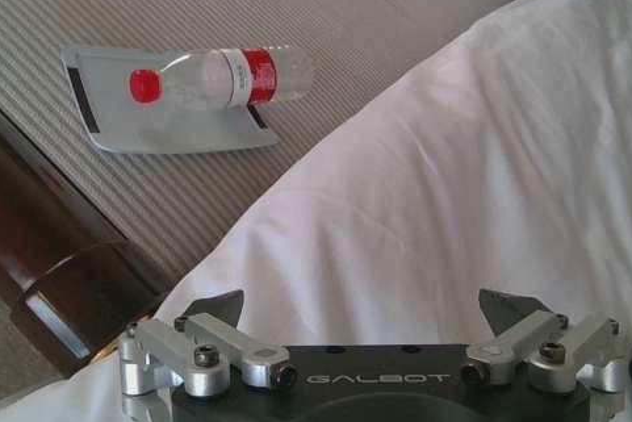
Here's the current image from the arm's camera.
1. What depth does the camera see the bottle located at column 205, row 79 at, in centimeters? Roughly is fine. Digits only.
54
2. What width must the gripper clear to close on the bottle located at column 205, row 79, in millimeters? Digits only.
59
